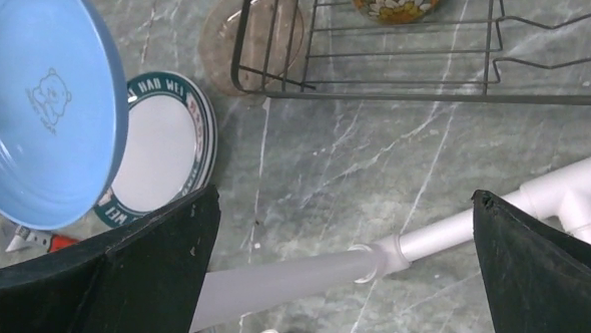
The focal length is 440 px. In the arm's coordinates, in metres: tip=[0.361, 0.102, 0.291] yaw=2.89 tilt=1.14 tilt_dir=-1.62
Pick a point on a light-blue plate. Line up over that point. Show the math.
Light-blue plate: pixel (22, 39)
Going straight down, the gripper lands at: (478, 227)
Offset right in the picture ≈ -0.296 m
Offset up in the picture ≈ 0.137 m
Picture right, in the arm's axes = (cos(yaw), sin(yaw)) = (cos(2.89), sin(2.89)) = (-0.969, 0.249)
Picture up, in the arm's axes = (-sin(yaw), cos(yaw)) = (-0.249, -0.969)
Move = offset right × picture right + offset up × picture up = -0.296 × (-0.969, 0.249) + 0.137 × (-0.249, -0.969) = (0.253, -0.206) m
Target = tip + move = (0.361, 0.102) + (0.253, -0.206) = (0.614, -0.104) m
Distance to move = √(0.253² + (-0.206)²) = 0.326 m
Lined up before moving (within 0.02 m)? 0.326 ≥ 0.02, so no
